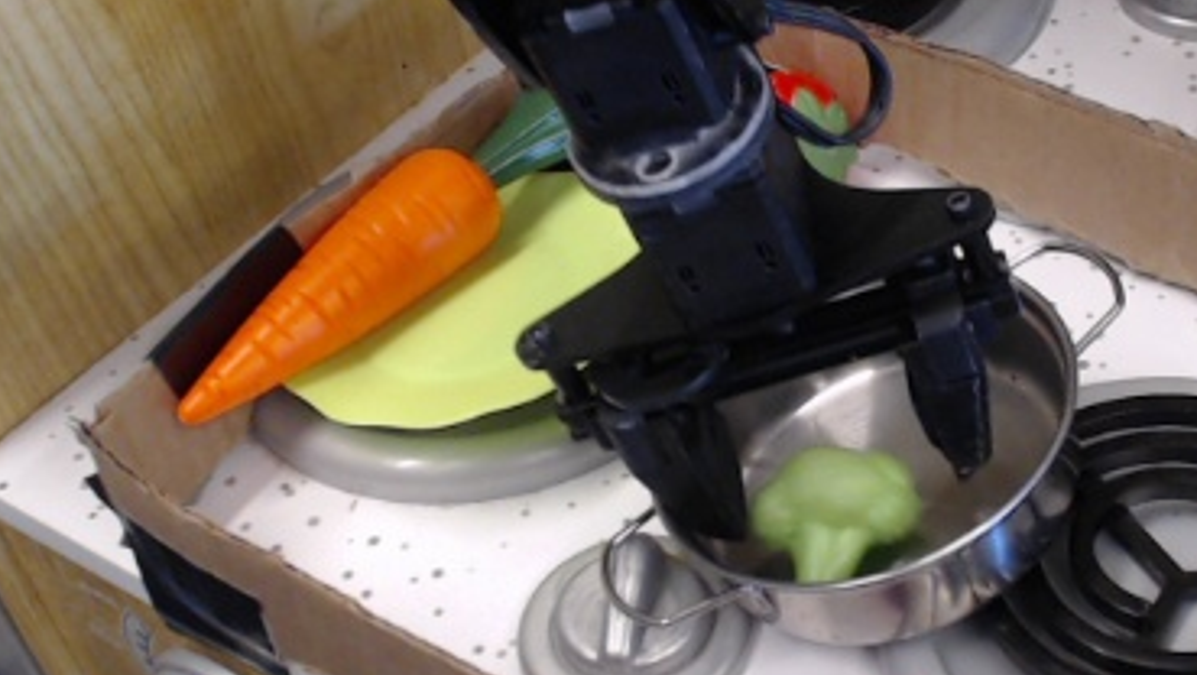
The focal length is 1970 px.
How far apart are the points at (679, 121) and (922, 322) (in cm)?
7.1
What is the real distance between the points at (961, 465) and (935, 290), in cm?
4.7
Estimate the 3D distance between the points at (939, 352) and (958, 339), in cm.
0.5
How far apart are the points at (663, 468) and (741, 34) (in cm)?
10.7
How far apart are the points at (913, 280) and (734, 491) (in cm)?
7.5
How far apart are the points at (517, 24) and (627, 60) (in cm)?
1.9
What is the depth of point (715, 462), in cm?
43.2
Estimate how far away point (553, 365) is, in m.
0.40
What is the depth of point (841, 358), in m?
0.41
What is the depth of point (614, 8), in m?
0.33
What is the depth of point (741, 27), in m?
0.34
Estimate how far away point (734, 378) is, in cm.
41.0
